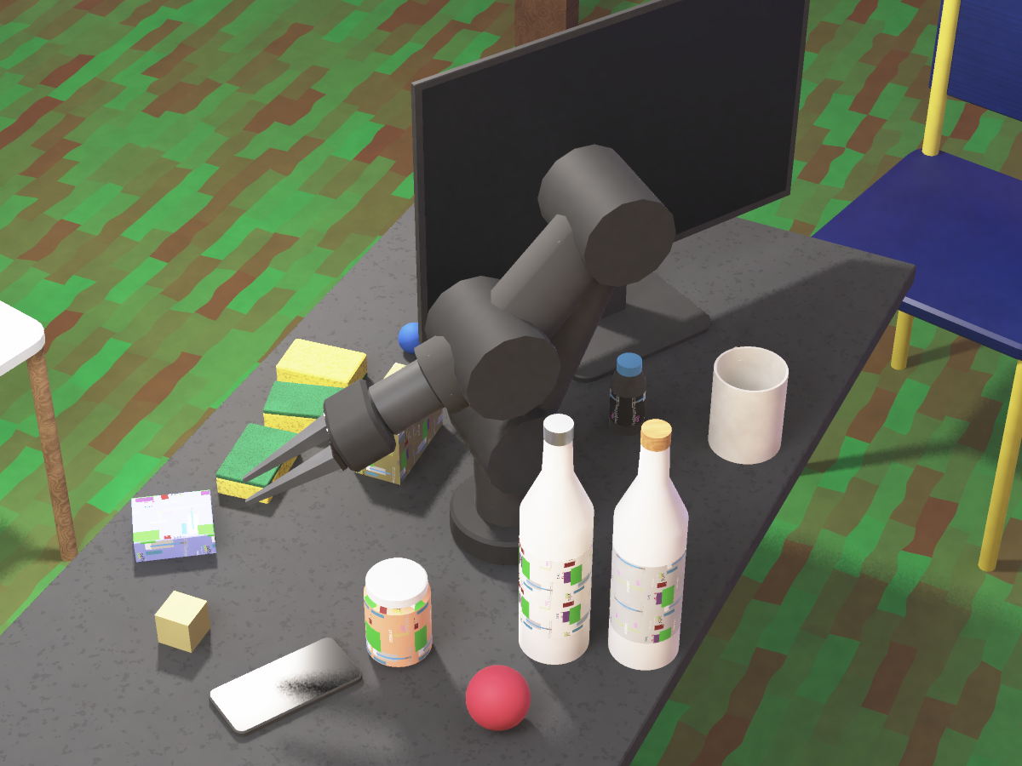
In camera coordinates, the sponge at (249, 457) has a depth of 8.0 feet.
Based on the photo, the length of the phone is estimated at 0.5 feet.
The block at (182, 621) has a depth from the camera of 7.3 feet.
